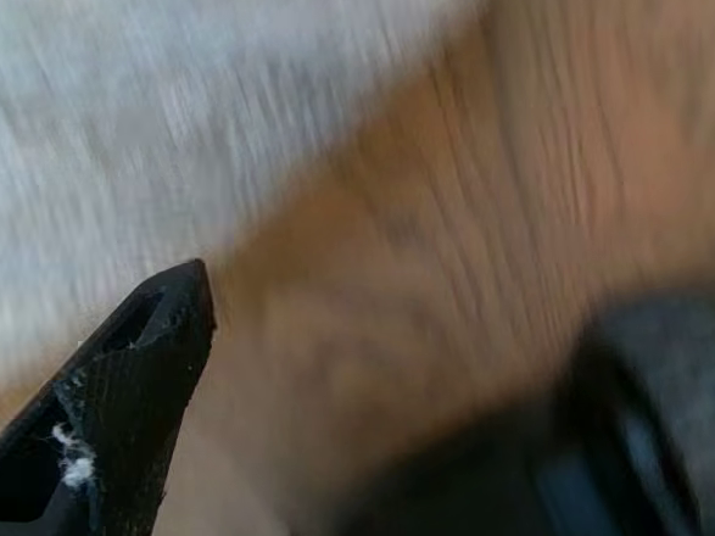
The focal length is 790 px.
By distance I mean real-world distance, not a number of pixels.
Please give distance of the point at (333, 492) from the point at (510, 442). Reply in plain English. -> The distance separating the point at (333, 492) and the point at (510, 442) is roughly 13.2 centimeters.
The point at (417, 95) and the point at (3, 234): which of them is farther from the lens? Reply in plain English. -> Depth comparison of the point at (417, 95) and the point at (3, 234): the farther is the point at (417, 95).
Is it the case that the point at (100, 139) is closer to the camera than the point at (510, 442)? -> yes
